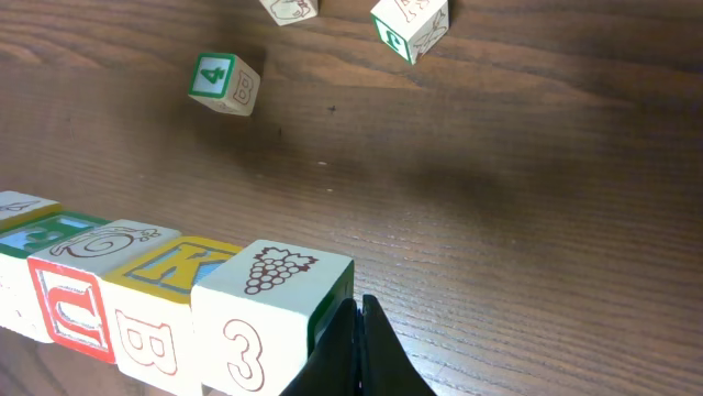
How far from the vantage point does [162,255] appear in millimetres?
107

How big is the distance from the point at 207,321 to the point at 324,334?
31 mm

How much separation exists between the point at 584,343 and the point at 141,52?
0.349 metres

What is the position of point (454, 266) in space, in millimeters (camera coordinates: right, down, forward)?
(56, 37, 189)

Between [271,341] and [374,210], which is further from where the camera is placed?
[374,210]

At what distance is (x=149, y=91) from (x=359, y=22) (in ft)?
0.548

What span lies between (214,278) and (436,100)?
0.164m

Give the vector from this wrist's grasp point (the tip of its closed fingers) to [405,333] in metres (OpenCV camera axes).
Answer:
(0.031, 0.039, 0.097)

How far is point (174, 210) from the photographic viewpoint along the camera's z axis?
0.809ft

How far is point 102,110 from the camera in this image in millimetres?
281

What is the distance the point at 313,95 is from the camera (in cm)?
22.8

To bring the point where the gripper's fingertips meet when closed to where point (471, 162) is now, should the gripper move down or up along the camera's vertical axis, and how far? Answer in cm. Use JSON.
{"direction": "up", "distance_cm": 5.4}

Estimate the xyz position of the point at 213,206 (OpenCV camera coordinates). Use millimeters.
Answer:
(-90, 6, 238)

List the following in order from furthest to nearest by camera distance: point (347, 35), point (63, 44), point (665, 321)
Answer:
1. point (63, 44)
2. point (347, 35)
3. point (665, 321)

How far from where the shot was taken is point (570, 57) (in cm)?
18.8

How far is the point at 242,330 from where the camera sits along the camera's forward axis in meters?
0.081

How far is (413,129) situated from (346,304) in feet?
0.467

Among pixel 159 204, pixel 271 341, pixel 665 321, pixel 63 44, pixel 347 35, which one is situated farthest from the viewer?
pixel 63 44

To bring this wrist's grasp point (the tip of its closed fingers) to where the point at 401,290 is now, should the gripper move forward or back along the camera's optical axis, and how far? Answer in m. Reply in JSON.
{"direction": "forward", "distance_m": 0.101}

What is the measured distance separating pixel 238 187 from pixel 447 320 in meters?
0.151

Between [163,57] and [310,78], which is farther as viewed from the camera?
[163,57]

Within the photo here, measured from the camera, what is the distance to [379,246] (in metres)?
0.202

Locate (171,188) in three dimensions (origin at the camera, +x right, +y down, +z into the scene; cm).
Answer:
(-12.4, -0.6, 25.0)

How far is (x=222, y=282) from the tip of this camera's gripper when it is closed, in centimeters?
3.5

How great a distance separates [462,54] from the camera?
20.5 centimetres

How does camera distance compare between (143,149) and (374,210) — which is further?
(143,149)

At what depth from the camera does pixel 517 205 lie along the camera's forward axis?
0.185 metres
